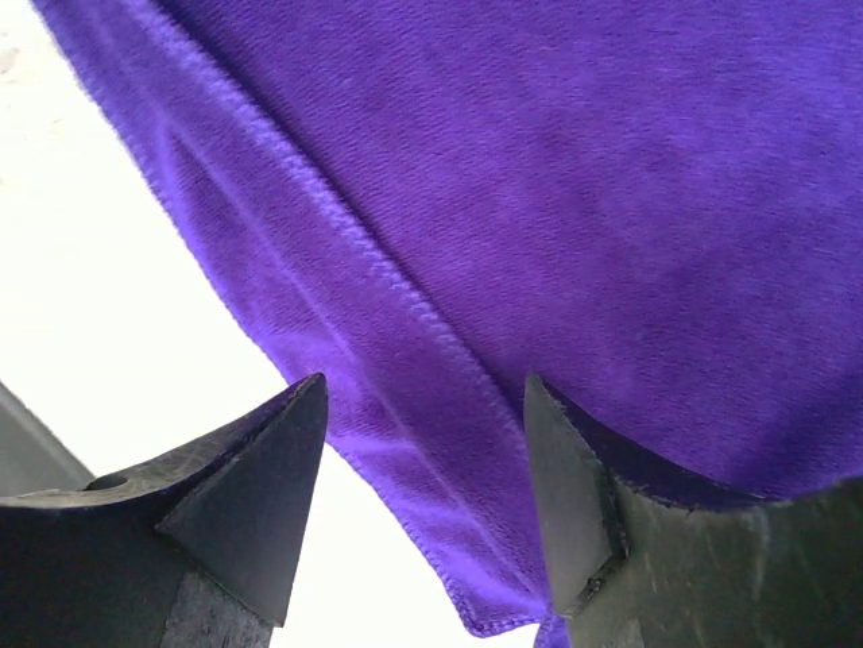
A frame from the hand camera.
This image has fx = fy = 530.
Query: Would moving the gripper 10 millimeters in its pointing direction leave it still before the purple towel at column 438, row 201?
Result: Yes.
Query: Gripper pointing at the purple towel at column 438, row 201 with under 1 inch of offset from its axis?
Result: No.
